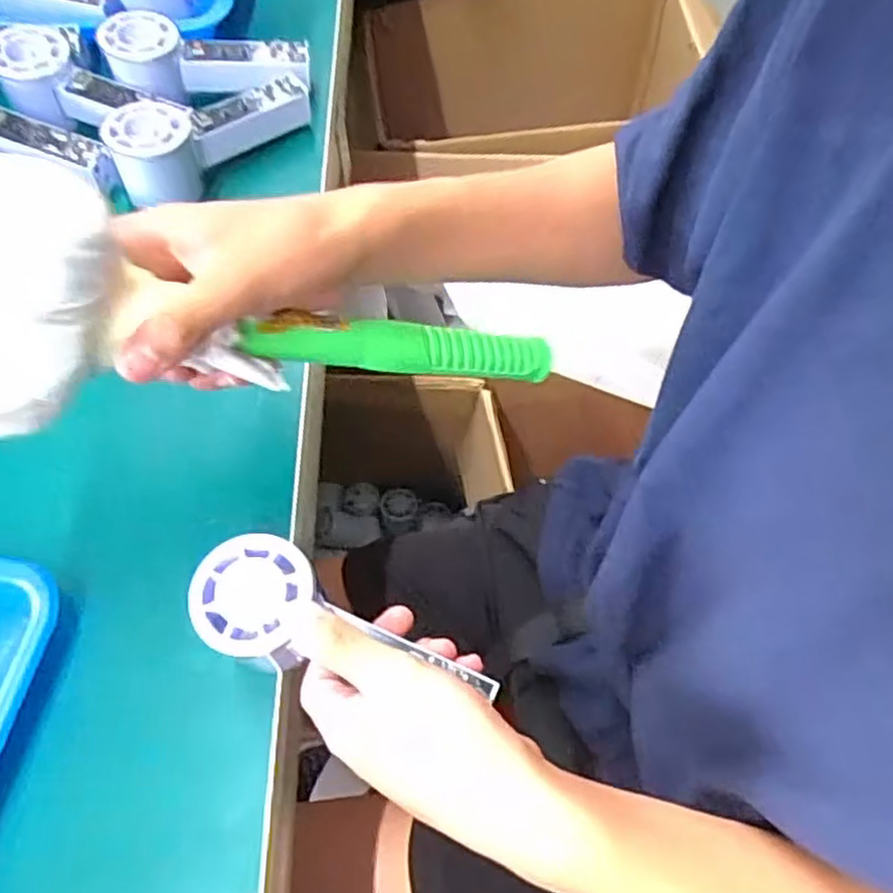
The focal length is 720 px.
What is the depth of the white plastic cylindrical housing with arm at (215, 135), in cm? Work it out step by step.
Edges: (102, 142), (310, 106)
Real size ≈ 15.4 cm
Size in the image = √((310 - 102)² + (142 - 106)²) = 211 px
Distance = focal length × real size / size in the image = 720 × 15.4 / 211 = 52.5 cm
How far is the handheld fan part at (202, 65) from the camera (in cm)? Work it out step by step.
Edges: (96, 40), (310, 86)
Real size ≈ 16.9 cm
Size in the image = √((310 - 96)² + (86 - 40)²) = 219 px
Distance = focal length × real size / size in the image = 720 × 16.9 / 219 = 55.6 cm
